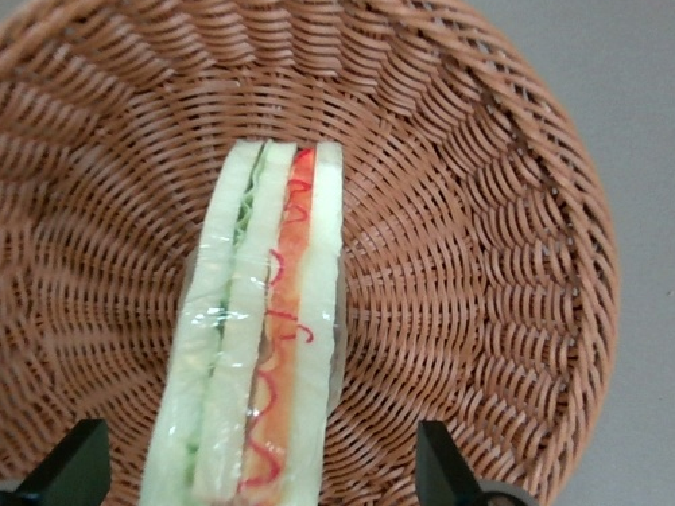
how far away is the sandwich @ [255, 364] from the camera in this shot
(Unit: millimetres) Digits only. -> 159
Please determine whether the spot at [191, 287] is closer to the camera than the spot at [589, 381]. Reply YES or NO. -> YES
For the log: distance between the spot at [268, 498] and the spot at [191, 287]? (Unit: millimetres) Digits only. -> 71
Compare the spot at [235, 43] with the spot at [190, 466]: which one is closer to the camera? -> spot at [190, 466]
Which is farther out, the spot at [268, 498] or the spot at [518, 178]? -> spot at [518, 178]
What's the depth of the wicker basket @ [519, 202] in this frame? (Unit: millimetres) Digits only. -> 220
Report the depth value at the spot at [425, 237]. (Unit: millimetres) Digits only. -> 244
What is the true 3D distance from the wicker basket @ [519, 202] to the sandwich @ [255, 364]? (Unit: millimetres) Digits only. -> 130
